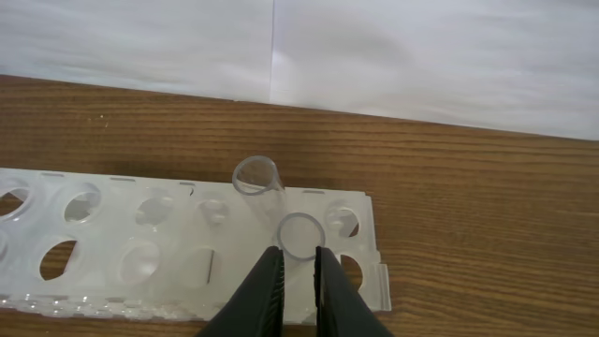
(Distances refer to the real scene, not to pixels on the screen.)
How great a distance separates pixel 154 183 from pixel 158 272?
4.1 cm

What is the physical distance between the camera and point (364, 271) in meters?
0.135

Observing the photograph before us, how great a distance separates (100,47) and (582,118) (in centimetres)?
44.1

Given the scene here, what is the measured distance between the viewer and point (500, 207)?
26.5 centimetres

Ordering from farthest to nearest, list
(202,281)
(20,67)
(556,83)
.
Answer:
(20,67)
(556,83)
(202,281)

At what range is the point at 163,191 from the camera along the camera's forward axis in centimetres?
14.4

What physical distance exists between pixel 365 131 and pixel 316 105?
0.174 ft

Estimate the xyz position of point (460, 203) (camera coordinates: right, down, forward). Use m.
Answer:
(0.140, 0.028, 0.263)

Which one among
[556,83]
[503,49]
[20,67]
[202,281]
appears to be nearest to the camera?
[202,281]

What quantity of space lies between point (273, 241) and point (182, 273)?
0.134ft

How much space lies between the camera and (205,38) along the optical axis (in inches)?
9.58

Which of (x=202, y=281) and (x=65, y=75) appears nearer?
(x=202, y=281)

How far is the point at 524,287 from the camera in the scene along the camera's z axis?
0.754ft

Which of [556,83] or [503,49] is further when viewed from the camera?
[556,83]

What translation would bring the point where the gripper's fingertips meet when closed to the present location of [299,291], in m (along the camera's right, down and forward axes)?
(0.000, 0.020, 0.030)

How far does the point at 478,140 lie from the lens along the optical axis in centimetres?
30.2

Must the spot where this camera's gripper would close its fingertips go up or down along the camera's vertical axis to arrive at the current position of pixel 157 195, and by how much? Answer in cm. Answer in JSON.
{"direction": "up", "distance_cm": 1.9}

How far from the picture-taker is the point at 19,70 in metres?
0.282

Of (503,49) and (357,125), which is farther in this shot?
(357,125)

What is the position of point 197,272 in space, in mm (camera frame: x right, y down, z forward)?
(-43, 43, 131)

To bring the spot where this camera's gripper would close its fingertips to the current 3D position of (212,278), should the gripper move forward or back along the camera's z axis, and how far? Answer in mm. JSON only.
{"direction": "forward", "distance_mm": 31}

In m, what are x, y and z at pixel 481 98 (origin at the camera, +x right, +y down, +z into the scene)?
(0.167, -0.066, 0.277)

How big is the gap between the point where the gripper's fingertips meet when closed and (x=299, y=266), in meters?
0.035

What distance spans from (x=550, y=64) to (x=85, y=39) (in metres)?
0.376

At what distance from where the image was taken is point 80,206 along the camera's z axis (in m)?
0.141

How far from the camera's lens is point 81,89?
285 mm

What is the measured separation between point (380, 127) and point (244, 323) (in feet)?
0.857
